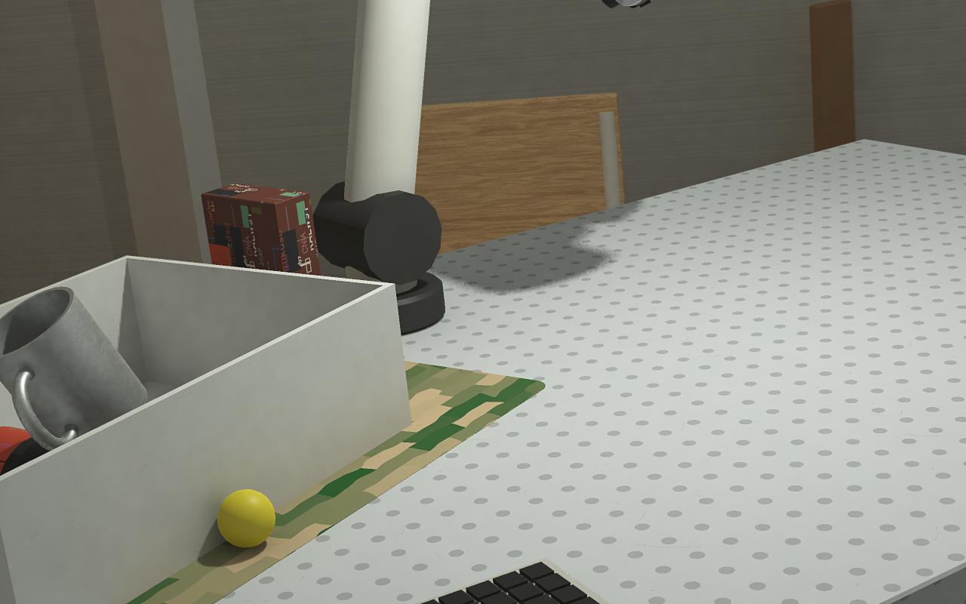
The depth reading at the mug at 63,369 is 40.3 inches.
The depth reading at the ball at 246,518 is 41.6 inches.
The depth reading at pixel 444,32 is 167.7 inches.
